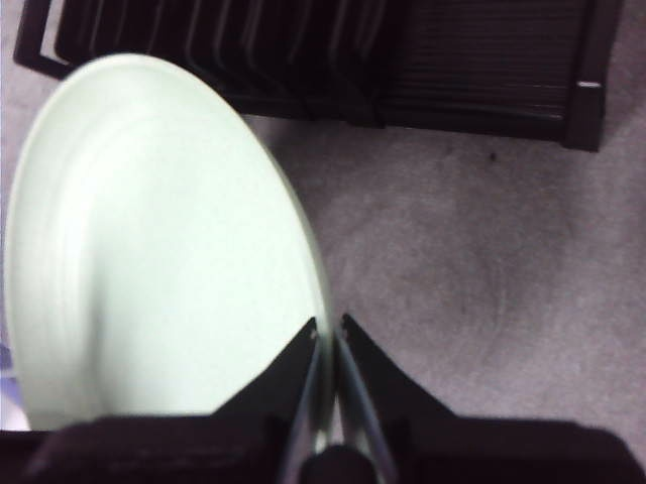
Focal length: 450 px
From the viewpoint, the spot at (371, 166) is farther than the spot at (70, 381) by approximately 73 millimeters.
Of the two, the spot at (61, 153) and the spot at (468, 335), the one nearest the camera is the spot at (61, 153).
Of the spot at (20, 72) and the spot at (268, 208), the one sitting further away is the spot at (20, 72).
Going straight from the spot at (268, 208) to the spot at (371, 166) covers 152 millimeters.
